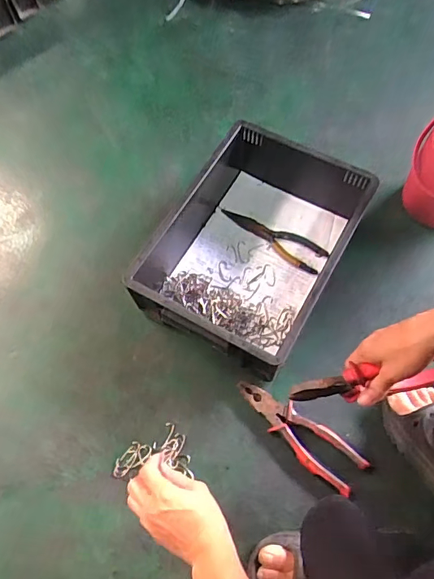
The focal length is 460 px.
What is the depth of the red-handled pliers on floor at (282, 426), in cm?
64.1
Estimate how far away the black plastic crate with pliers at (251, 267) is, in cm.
71.5
